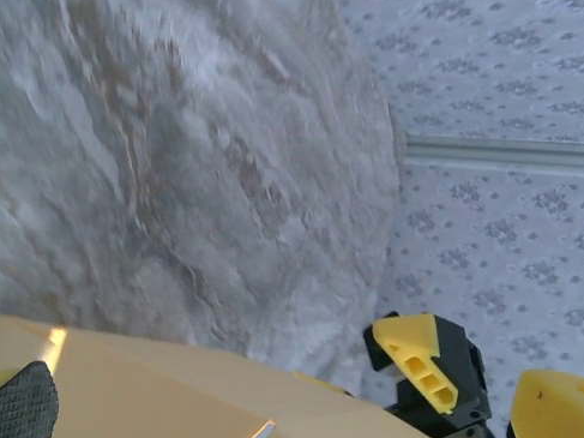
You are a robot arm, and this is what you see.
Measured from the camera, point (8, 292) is 20.8 cm away.
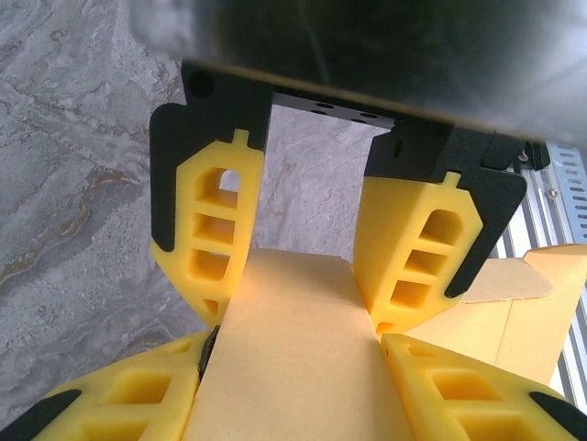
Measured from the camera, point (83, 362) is 26.7 cm away.
